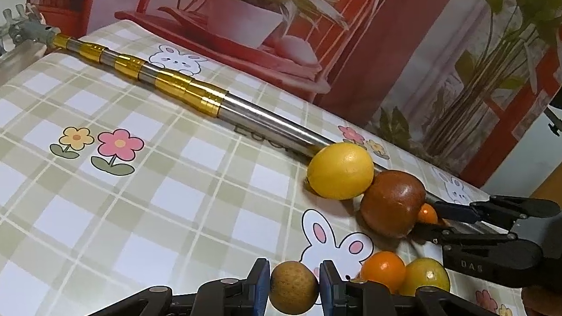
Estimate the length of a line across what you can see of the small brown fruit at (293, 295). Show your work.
Real size ≈ 2.5 cm
Opposite edges: (291, 315), (297, 261)
Size in the image = √((297 - 291)² + (315 - 261)²) = 54 px
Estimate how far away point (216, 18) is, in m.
0.531
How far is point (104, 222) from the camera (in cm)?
18.7
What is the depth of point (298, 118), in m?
0.397
